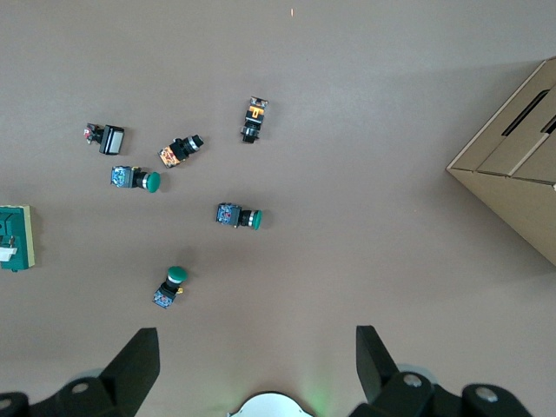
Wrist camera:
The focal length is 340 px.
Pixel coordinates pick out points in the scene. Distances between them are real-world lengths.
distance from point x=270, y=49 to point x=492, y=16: 37.7 cm.
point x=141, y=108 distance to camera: 59.7 cm.
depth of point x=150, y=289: 66.7 cm.
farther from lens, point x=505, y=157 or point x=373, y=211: Point x=373, y=211.
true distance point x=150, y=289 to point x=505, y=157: 65.4 cm.
